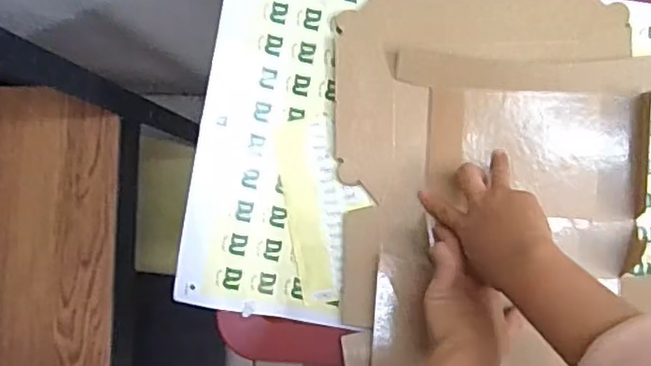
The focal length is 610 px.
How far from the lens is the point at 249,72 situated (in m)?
0.564

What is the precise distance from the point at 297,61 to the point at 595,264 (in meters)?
0.318

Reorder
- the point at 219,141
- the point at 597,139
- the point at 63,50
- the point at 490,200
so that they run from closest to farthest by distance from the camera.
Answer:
the point at 490,200, the point at 597,139, the point at 219,141, the point at 63,50

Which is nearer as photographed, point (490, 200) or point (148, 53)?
point (490, 200)

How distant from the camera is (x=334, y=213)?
21.77 inches

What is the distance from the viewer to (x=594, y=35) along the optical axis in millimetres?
512

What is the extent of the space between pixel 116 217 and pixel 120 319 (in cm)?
12.8

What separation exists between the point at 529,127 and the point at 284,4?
245 millimetres

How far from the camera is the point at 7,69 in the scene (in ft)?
1.961

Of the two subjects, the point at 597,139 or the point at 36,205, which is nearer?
the point at 597,139

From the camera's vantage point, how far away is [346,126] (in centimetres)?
55.3

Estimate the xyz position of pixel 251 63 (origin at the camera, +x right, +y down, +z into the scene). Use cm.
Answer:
(-6.3, -10.6, 56.5)

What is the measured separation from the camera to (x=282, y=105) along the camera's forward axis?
0.566m

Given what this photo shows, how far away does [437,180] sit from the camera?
0.534 m

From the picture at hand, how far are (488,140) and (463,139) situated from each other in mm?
22

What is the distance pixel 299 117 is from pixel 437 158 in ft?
0.428

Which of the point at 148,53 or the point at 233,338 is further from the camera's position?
the point at 148,53

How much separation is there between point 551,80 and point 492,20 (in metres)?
0.074

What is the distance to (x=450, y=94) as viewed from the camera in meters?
0.537

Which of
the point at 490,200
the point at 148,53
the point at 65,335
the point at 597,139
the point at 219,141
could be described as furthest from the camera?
the point at 148,53

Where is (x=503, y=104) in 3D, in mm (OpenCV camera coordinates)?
(158, -69, 528)

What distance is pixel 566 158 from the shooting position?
0.511 metres

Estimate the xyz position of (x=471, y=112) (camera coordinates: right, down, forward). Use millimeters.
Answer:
(130, -62, 534)
